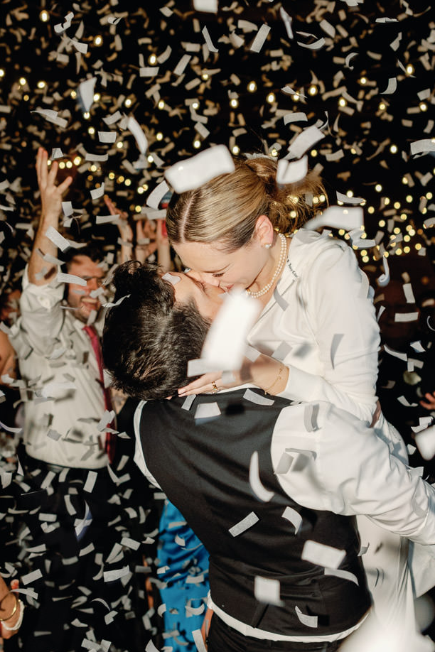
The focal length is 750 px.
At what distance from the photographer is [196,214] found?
2014 millimetres

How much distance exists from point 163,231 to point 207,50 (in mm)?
1691

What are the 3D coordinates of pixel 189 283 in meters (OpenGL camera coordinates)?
(-0.06, 0.09, -1.71)

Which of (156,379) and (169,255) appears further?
(169,255)

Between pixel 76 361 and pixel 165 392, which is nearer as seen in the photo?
pixel 165 392

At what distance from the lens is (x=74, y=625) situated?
3.29 meters

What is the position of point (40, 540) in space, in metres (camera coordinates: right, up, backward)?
(-0.78, -0.94, -3.22)

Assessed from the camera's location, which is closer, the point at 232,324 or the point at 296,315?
the point at 232,324

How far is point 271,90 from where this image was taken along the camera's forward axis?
693 cm

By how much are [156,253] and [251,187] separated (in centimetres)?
183

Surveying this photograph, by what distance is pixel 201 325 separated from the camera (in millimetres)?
1583

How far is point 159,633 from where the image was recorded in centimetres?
368

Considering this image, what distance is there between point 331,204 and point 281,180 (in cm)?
94

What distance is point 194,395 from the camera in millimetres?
1576

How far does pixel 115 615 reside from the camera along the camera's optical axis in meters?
3.51

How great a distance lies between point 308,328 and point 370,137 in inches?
256

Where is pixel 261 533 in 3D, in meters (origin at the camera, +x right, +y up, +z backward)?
(0.09, -0.44, -1.55)

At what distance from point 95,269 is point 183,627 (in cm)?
177

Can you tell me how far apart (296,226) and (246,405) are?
3.26 feet

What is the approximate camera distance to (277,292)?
2195mm

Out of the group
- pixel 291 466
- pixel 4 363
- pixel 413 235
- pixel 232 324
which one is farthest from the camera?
pixel 413 235

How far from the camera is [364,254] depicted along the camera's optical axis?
10900mm

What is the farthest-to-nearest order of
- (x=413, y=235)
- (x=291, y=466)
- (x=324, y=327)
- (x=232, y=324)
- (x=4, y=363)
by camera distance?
1. (x=413, y=235)
2. (x=4, y=363)
3. (x=324, y=327)
4. (x=232, y=324)
5. (x=291, y=466)
